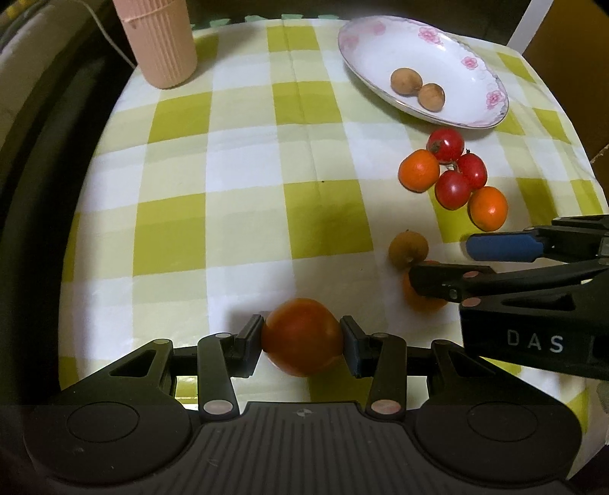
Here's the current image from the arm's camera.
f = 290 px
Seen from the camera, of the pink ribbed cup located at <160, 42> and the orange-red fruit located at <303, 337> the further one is the pink ribbed cup.
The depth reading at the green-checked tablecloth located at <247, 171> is 19.7 cm.
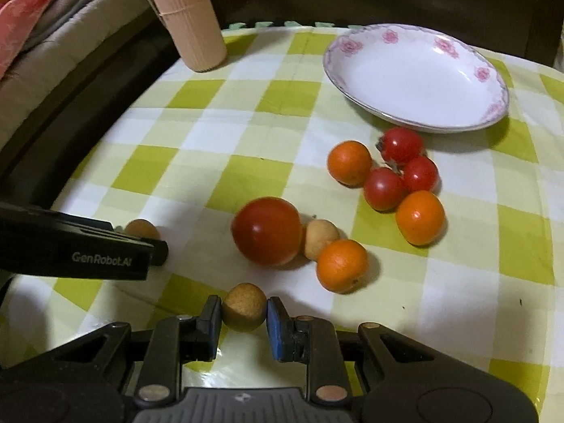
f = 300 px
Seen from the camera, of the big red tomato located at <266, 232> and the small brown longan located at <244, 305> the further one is the big red tomato.
